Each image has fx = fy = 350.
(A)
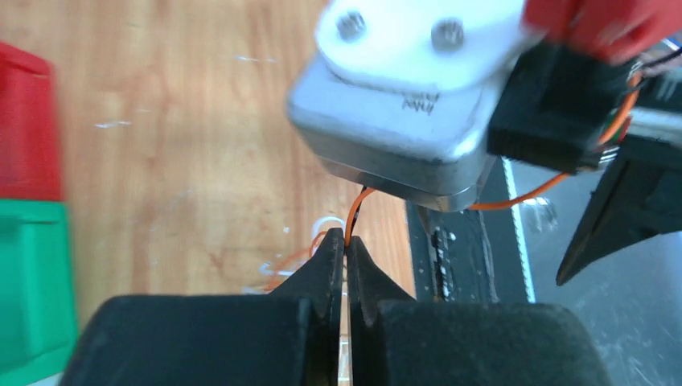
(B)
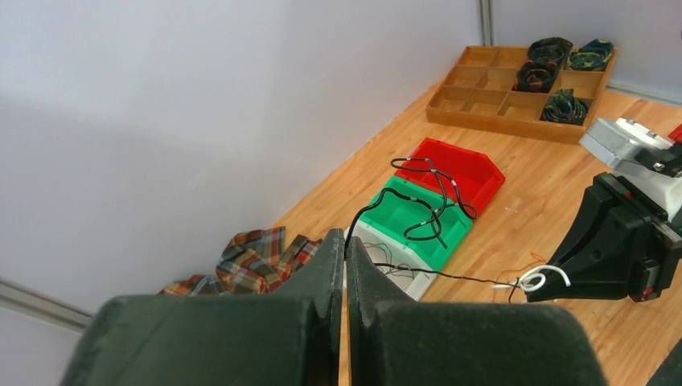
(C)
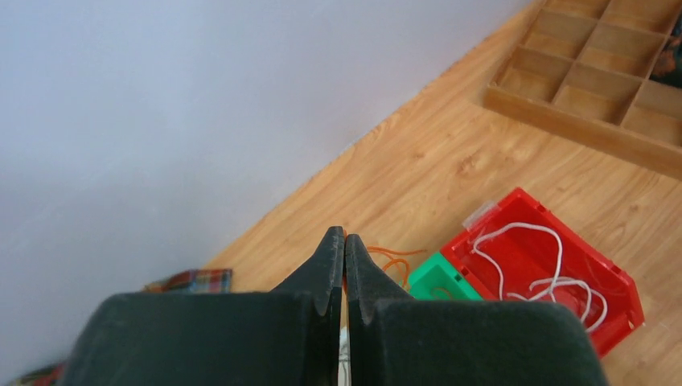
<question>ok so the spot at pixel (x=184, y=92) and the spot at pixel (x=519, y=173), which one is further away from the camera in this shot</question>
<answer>the spot at pixel (x=519, y=173)</answer>
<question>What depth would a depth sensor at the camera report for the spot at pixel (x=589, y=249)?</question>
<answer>13.8 inches</answer>
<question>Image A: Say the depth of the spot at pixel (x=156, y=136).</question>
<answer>12.8 inches</answer>
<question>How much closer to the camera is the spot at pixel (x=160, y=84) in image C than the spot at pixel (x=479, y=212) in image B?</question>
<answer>13.9 inches</answer>
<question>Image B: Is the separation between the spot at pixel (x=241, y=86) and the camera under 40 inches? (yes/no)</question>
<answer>yes</answer>
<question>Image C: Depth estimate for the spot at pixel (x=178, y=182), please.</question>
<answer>15.3 inches</answer>
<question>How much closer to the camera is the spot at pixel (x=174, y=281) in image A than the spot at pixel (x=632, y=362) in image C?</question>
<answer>2.5 inches</answer>
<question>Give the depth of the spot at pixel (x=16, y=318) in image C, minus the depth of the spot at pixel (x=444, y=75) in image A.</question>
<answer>12.5 inches</answer>
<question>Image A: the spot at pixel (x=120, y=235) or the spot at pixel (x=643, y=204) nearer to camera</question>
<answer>the spot at pixel (x=643, y=204)</answer>
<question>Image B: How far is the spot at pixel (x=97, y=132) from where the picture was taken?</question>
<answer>22.1 inches</answer>
